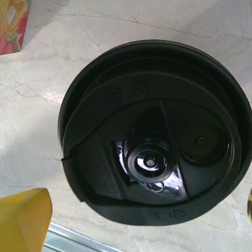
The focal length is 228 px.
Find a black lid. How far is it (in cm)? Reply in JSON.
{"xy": [107, 107], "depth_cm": 9.3}
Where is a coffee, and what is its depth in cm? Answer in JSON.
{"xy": [156, 137], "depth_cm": 9.5}
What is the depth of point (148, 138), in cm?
9.5
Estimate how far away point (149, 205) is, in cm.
10.7
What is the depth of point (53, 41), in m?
0.200
